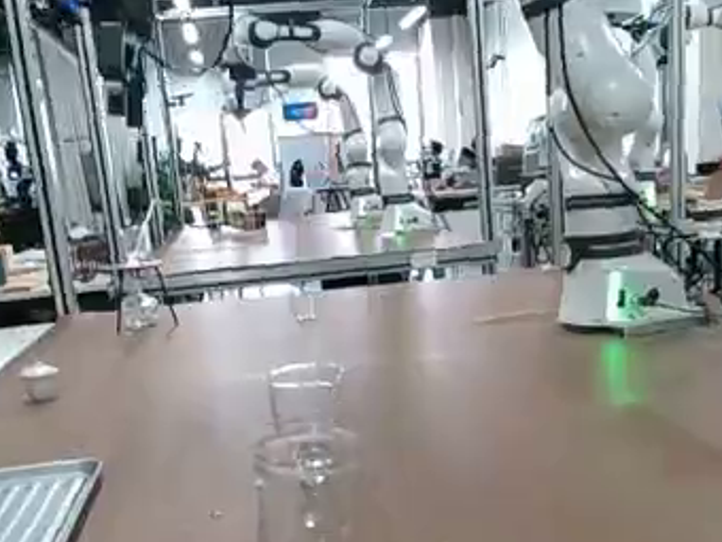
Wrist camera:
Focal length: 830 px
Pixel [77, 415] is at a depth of 1.1 metres.
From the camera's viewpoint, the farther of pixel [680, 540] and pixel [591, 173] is pixel [591, 173].
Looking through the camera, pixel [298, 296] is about 1.9 metres away.
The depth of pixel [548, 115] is 1.3 metres.
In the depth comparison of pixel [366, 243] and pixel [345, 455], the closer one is pixel [345, 455].
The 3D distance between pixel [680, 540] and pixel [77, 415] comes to 0.8 metres.
